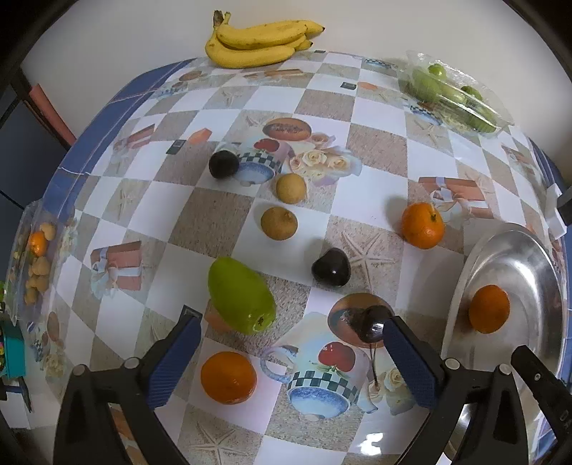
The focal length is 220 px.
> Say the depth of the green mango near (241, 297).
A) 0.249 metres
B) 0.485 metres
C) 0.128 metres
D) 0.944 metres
C
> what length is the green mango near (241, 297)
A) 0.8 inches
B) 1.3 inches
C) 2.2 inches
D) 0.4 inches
C
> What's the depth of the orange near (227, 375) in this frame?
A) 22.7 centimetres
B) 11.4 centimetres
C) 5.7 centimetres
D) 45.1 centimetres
B
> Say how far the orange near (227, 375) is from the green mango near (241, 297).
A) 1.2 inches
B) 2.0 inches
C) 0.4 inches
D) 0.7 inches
B
